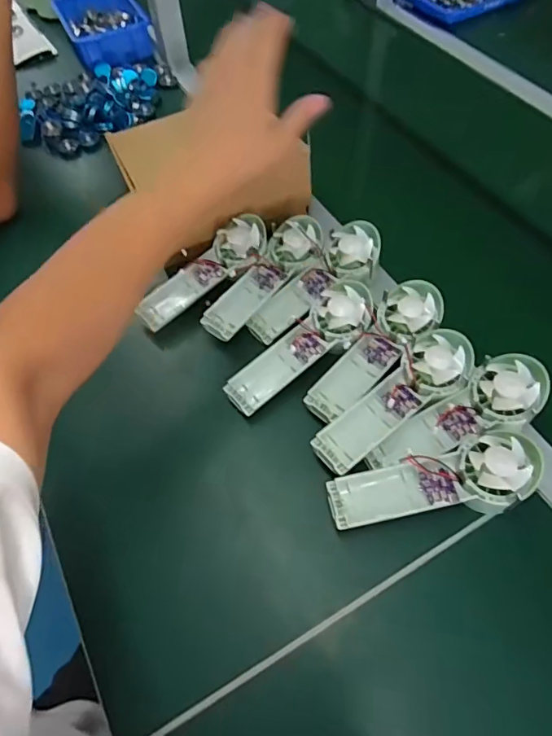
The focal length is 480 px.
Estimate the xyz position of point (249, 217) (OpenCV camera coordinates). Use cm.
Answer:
(-3.1, -17.7, 56.7)

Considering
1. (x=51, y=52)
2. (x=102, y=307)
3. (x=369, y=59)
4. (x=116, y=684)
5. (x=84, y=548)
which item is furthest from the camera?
(x=369, y=59)

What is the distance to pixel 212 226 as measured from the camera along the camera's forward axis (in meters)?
0.58

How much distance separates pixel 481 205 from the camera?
67.4 cm

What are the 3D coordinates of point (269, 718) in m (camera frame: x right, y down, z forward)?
(-0.006, 0.285, 0.391)

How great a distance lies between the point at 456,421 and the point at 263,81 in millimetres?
337

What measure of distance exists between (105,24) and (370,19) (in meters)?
0.53

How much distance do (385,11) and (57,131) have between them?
0.70 m

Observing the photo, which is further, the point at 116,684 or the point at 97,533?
the point at 97,533

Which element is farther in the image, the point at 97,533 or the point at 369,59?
the point at 369,59

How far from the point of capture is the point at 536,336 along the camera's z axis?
2.006ft

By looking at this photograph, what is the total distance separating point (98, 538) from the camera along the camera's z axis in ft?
1.38

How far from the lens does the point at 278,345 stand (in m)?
0.50

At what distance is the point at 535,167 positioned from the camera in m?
0.92

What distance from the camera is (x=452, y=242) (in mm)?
709

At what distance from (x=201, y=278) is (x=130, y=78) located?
0.48m

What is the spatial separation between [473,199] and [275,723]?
0.67m

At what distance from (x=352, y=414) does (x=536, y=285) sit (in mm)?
340

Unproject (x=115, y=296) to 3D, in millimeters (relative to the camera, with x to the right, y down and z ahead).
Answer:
(-114, -50, 340)

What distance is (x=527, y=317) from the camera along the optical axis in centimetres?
62.7

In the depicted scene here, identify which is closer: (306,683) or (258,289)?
(306,683)

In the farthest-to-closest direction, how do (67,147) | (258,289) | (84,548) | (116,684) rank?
1. (67,147)
2. (258,289)
3. (84,548)
4. (116,684)

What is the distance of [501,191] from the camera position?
39.44 inches
